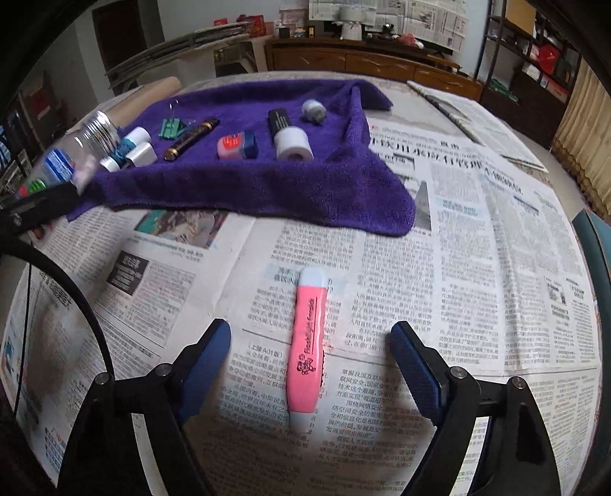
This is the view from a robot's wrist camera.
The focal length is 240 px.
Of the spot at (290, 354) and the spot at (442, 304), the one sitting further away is the spot at (442, 304).
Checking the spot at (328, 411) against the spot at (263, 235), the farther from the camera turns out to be the spot at (263, 235).
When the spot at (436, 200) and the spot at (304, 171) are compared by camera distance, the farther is the spot at (436, 200).
